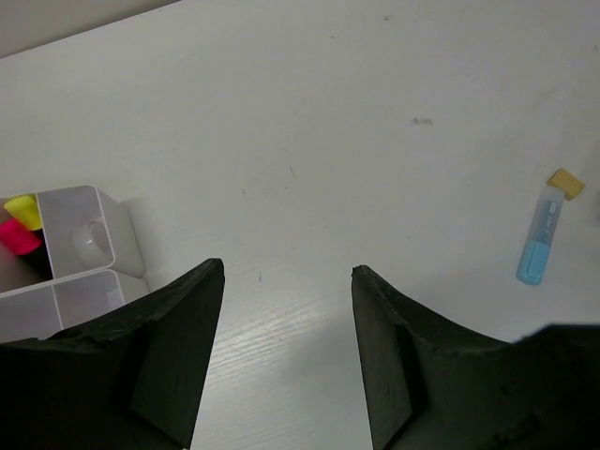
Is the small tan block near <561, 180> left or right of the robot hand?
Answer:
Right.
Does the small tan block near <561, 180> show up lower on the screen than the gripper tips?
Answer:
No.
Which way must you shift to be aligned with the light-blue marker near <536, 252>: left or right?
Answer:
The answer is right.
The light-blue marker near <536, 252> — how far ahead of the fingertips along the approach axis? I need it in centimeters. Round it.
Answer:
15 cm along the approach axis.
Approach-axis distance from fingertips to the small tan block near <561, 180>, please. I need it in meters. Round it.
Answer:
0.23 m.
